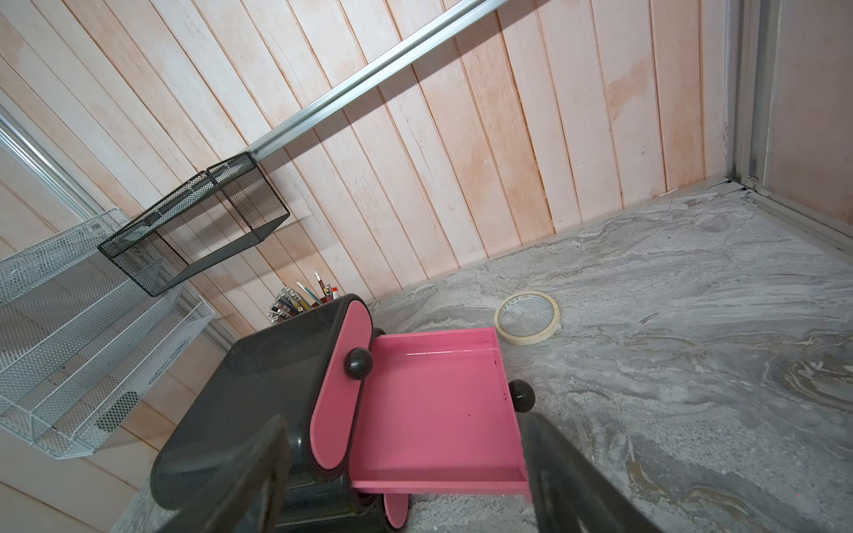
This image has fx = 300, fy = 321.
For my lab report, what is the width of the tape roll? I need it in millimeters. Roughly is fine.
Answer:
95
